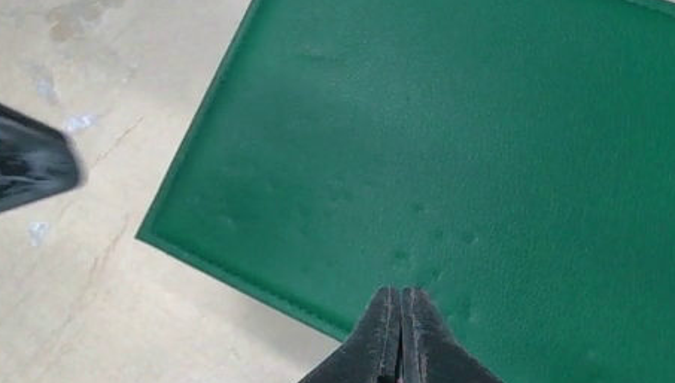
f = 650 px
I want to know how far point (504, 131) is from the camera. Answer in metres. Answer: 0.244 m
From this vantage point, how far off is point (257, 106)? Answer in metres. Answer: 0.279 m
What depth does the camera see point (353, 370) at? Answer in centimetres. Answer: 9.3 cm
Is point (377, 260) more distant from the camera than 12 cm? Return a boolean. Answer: true
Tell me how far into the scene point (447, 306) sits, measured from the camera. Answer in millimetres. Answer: 237 mm
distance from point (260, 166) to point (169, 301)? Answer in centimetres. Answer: 14.0 cm
